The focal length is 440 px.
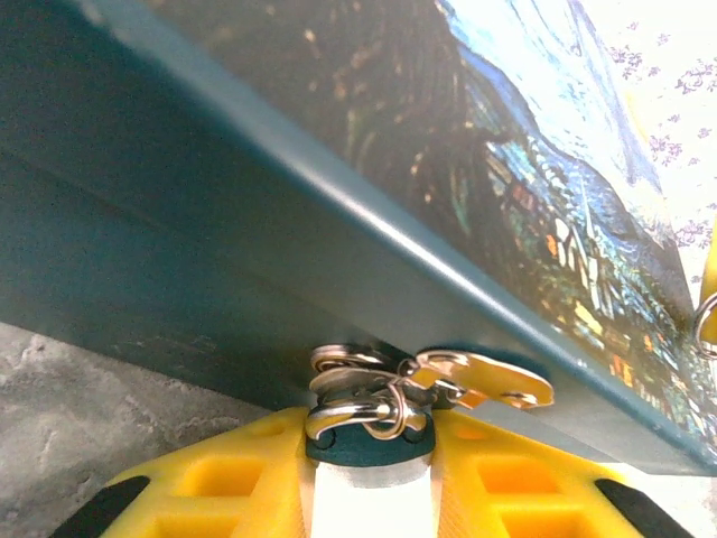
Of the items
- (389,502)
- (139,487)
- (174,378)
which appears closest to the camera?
(139,487)

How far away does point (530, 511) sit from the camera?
0.057 metres

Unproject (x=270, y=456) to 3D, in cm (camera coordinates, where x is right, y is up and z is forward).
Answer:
(-1.5, -3.0, 7.0)

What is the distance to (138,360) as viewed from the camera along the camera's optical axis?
0.084 m

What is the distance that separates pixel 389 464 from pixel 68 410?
0.058 m

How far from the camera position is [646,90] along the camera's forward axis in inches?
20.10

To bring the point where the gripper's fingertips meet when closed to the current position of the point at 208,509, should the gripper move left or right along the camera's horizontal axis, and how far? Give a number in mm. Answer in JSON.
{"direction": "left", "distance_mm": 22}

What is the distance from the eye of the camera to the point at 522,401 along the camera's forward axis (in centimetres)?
6.2

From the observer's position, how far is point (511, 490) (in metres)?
0.071

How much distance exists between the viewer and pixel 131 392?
8.5 centimetres

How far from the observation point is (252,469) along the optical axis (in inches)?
2.77

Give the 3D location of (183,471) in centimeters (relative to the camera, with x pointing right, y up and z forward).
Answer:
(-2.7, -3.0, 6.6)

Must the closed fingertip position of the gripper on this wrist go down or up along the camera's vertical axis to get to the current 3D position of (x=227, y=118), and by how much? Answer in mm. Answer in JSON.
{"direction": "up", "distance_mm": 47}

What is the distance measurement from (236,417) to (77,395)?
0.105ft

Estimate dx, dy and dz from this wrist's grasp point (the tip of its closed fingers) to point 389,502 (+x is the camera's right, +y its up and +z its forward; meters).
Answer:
(0.006, -0.030, 0.028)

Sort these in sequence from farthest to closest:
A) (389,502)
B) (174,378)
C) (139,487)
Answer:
1. (389,502)
2. (174,378)
3. (139,487)

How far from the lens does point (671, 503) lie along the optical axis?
278 mm

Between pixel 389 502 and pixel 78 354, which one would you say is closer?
pixel 78 354

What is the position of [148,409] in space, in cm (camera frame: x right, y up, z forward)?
(-4.2, -2.8, 8.6)

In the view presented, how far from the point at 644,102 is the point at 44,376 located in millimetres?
626

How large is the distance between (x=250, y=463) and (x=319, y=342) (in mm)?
23

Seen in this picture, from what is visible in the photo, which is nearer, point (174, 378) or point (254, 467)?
point (254, 467)

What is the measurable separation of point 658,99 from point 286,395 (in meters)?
0.594

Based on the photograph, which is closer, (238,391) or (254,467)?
(254,467)

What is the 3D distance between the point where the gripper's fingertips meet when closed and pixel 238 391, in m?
0.030

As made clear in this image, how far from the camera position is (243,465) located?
0.071m
